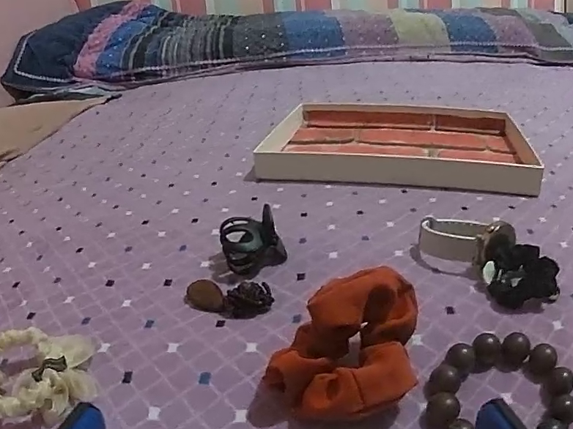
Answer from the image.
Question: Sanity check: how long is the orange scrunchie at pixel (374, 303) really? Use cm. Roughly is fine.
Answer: Roughly 10 cm.

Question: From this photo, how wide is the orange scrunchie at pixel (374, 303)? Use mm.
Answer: Roughly 69 mm.

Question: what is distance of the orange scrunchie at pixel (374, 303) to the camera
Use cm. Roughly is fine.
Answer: Roughly 24 cm.

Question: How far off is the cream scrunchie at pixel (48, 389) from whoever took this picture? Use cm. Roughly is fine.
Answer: Roughly 25 cm.

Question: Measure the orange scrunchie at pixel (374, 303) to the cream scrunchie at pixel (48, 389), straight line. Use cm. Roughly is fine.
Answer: Roughly 20 cm.

